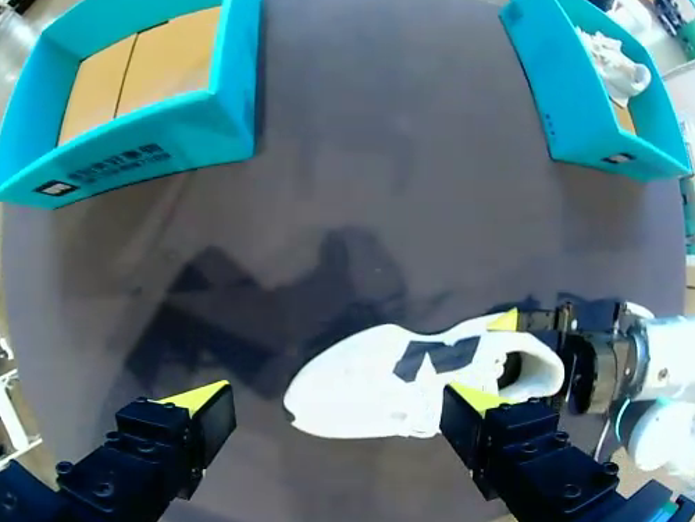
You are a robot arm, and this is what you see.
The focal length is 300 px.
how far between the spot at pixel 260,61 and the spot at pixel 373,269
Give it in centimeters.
30.1 cm
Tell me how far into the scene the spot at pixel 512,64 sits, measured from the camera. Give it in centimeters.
33.6 cm
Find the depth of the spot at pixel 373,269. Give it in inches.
12.6 in
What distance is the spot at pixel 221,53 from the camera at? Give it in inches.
6.6 in
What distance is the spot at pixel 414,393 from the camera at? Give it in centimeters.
24.0 cm
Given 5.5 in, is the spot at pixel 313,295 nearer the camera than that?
No
